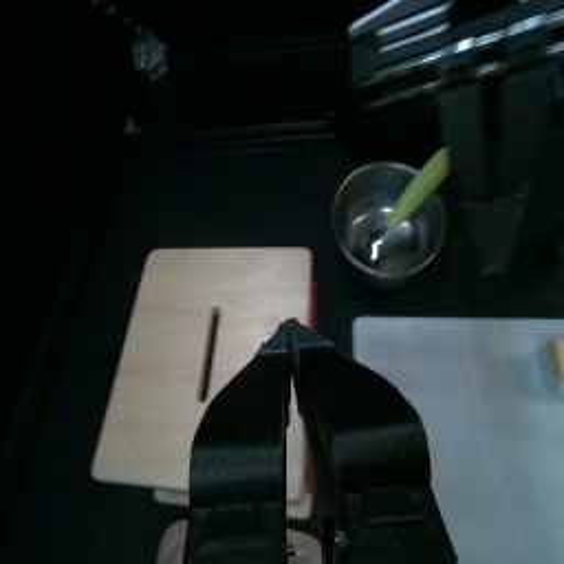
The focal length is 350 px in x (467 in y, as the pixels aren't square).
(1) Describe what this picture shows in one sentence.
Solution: A black gripper points toward a dark surface holding wooden boards, a white board and a metal bowl with a green-handled utensil in it.
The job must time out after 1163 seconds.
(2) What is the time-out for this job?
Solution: The job times out after 1163 seconds.
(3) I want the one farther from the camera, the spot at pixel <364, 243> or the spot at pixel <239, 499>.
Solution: spot at pixel <364, 243>
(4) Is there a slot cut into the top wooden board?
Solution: Yes, there is.
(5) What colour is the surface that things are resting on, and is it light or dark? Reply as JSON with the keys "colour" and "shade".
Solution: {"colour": "black", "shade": "dark"}
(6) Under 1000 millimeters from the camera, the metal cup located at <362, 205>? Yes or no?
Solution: Yes.
